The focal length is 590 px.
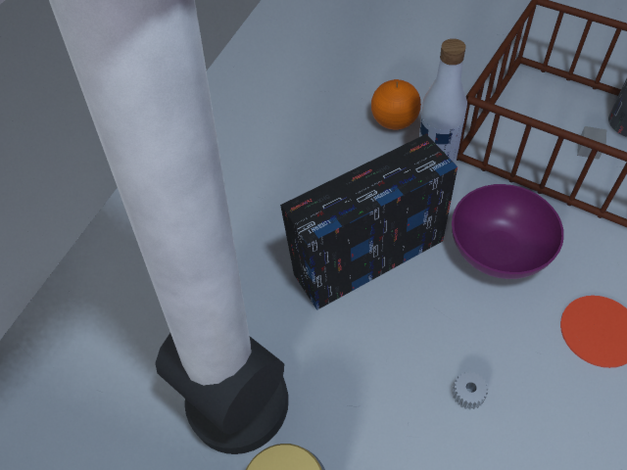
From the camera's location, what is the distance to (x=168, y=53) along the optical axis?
1.002 feet

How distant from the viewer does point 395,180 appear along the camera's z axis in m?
0.704

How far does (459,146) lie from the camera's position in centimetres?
90.0

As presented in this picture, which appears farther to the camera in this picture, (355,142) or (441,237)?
(355,142)

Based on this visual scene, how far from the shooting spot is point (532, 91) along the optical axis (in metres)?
1.001

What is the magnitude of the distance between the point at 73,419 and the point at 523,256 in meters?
0.624

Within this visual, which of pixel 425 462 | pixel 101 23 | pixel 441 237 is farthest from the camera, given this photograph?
pixel 441 237

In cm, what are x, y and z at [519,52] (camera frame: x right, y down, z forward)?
(35.9, -31.8, 102.2)

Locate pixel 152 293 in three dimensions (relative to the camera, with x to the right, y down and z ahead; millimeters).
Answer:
(-223, 81, 832)

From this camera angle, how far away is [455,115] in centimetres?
79.1

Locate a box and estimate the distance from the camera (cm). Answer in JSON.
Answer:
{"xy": [369, 219], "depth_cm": 69.4}

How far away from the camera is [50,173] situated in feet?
6.860

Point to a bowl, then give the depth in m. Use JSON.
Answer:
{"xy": [506, 231], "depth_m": 0.842}

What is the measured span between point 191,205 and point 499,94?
0.746 m

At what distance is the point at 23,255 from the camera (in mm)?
1905

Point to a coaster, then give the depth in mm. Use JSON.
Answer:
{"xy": [601, 331], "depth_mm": 748}

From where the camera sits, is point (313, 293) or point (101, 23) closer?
point (101, 23)

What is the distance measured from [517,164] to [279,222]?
36.1 cm

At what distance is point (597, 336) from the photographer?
744 millimetres

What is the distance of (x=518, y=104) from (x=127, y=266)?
678 millimetres
